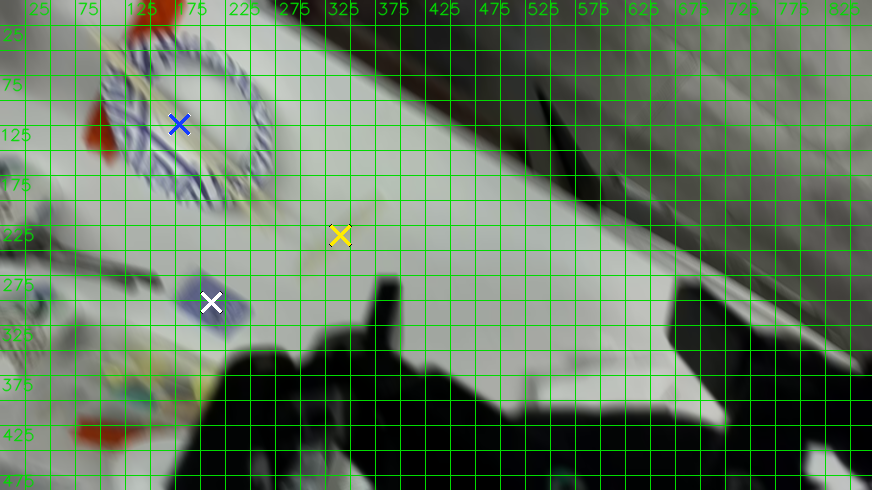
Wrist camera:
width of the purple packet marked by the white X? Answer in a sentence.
To grasp the purple packet marked by the white X, the gripper must open about 0.079 m.
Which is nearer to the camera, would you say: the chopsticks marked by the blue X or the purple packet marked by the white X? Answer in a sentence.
Looking at the chopsticks marked by the blue X and the purple packet marked by the white X, the camera sits closer to the chopsticks.
